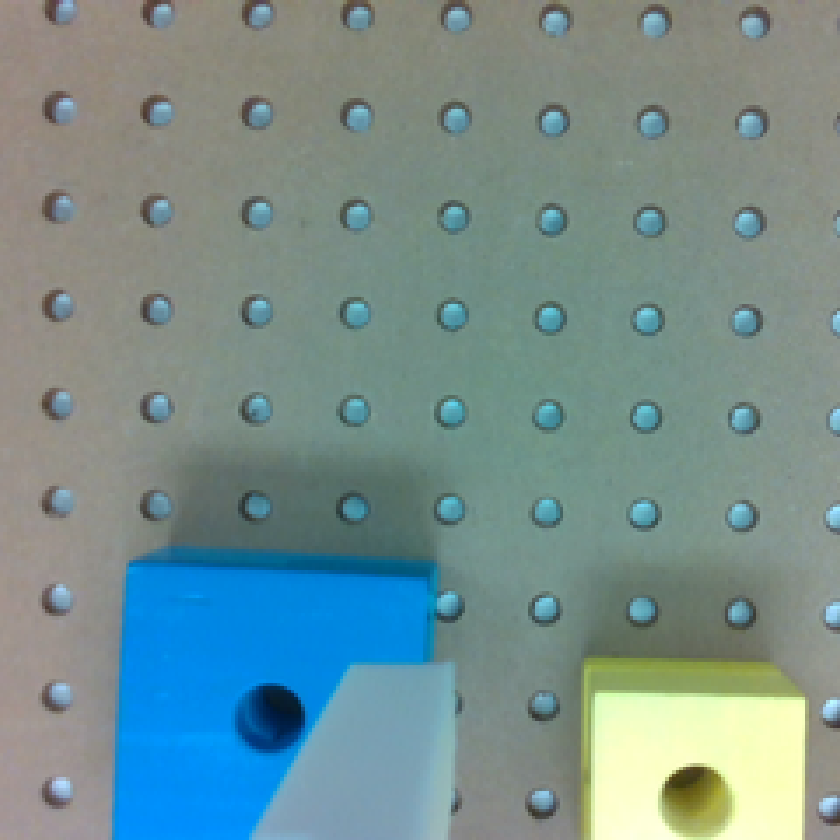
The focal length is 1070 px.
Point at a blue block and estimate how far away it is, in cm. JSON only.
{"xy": [243, 638], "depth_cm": 24.5}
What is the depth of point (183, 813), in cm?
24.7
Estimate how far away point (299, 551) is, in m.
0.274
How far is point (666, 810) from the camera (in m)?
0.254
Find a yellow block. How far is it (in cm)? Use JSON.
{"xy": [691, 743], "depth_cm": 24.5}
